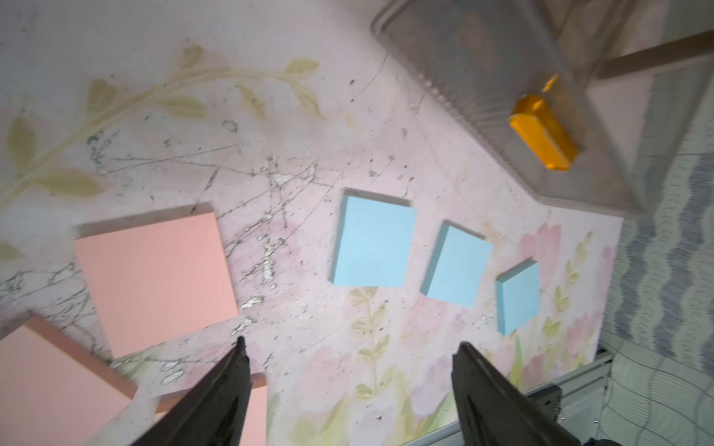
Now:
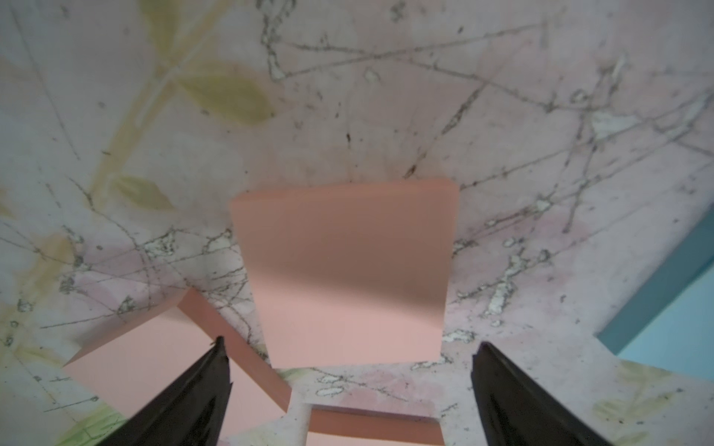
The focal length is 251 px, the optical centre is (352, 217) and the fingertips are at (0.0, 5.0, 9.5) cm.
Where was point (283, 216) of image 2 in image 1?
[113, 243]
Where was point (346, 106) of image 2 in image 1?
[148, 183]
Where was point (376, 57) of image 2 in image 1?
[160, 161]
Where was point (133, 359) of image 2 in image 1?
out of view
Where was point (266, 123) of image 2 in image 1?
[97, 196]
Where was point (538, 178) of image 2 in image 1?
[261, 204]
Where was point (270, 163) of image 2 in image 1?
[102, 217]
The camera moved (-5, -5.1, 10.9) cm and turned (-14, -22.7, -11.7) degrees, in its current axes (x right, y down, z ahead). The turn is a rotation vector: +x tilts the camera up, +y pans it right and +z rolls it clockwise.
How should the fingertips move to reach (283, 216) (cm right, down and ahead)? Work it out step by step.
Same point in image 1: (113, 243)
Lens distortion: small
With the camera's turn undone = (113, 243) rotated by (14, 22.7, 11.7) degrees = (258, 152)
Shift in y = 152 - 216 = -64 px
Pixels from centre = 152 - 217 = -65 px
Depth = (focal length · move down - pixels from centre · move ahead) / shift = (251 · (-5.1) - (-65) · 10.9) / (-64) = (-1280.1 - (-708.5)) / (-64) = -571.6 / (-64) = 8.9 cm
Right of the camera = (x - centre x) · depth / focal length = (283 - 352) · 8.9 / 251 = -2.4 cm
Down from the camera = (y - centre y) · depth / focal length = (216 - 217) · 8.9 / 251 = 0.0 cm
From the fingertips = (right, down, depth) - fingertips = (-2.4, 0.0, 8.9) - (0.0, 5.0, 9.5) = (-2.4, -5.0, -0.6) cm
Between the fingers? no
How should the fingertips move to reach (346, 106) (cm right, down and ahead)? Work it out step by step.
Same point in image 1: (148, 183)
Lens distortion: small
With the camera's turn undone = (148, 183) rotated by (14, 22.7, 11.7) degrees = (284, 103)
Shift in x = 284 - 346 = -62 px
Pixels from centre = 284 - 352 = -68 px
Depth = (focal length · move right - pixels from centre · move ahead) / shift = (251 · (-5) - (-68) · 10.9) / (-62) = (-1255 - (-741.2)) / (-62) = -513.8 / (-62) = 8.3 cm
Right of the camera ≈ -0.2 cm
Down from the camera ≈ -3.5 cm
From the fingertips = (right, down, depth) - fingertips = (-0.2, -3.5, 8.3) - (0.0, 5.0, 9.5) = (-0.2, -8.5, -1.2) cm
Between the fingers? no
